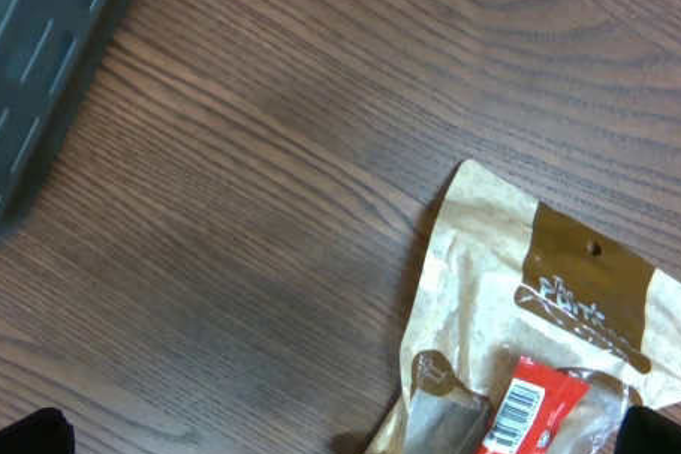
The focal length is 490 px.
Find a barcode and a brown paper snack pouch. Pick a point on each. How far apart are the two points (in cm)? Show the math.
Barcode: pixel (524, 397), depth: about 20.3 cm
Brown paper snack pouch: pixel (536, 291), depth: about 21.2 cm
Offset across the image: about 4.5 cm
Depth offset = 21.2 - 20.3 = 0.9 cm
Total distance = sqrt(offset across the image^2 + depth offset^2) = sqrt(4.5^2 + 0.9^2) = 4.6 cm
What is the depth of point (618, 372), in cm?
21.0
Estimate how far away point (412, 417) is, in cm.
24.2
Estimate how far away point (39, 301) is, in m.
0.254
